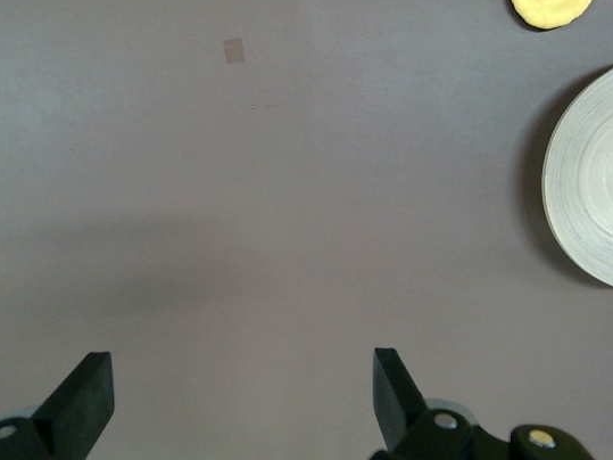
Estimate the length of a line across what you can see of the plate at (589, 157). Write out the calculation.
Real size ≈ 23.5 cm
Edges: (587, 87), (587, 272)
Apparent size = 272 - 87 = 185 px
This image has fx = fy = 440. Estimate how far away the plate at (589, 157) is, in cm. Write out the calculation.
Distance = focal length · real size / apparent size = 440 · 23.5 / 185 = 55.9 cm
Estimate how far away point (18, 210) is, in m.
0.595
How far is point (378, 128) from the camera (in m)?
0.571
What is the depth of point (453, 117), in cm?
56.8
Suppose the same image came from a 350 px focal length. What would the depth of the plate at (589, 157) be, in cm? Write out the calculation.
Distance = focal length · real size / apparent size = 350 · 23.5 / 185 = 44.5 cm
